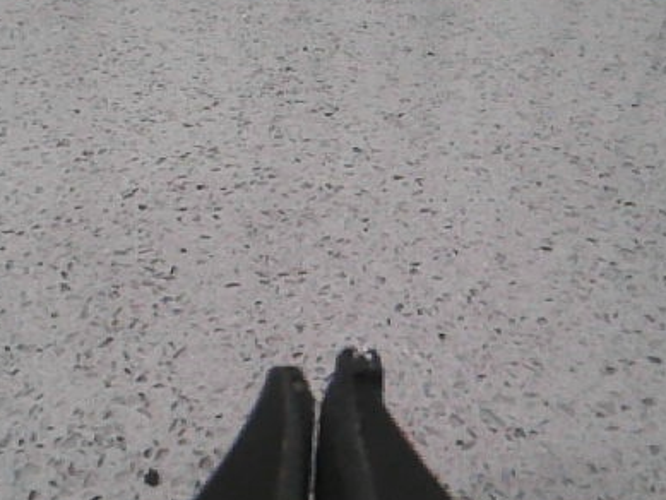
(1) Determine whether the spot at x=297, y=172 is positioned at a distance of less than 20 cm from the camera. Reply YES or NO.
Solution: NO.
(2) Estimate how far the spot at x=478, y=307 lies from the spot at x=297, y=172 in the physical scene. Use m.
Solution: About 0.070 m.
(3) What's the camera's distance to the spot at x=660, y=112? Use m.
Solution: About 0.276 m.
